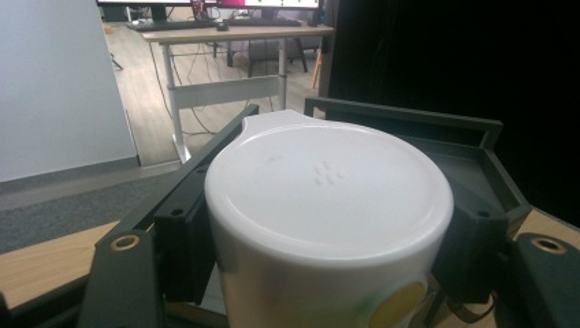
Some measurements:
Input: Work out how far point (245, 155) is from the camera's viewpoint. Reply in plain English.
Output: The camera is 8 centimetres from point (245, 155).
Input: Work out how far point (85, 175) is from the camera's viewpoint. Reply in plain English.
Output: The camera is 163 centimetres from point (85, 175).
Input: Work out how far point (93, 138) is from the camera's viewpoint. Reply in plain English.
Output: The camera is 161 centimetres from point (93, 138).
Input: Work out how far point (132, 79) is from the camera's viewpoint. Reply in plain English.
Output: The camera is 322 centimetres from point (132, 79).
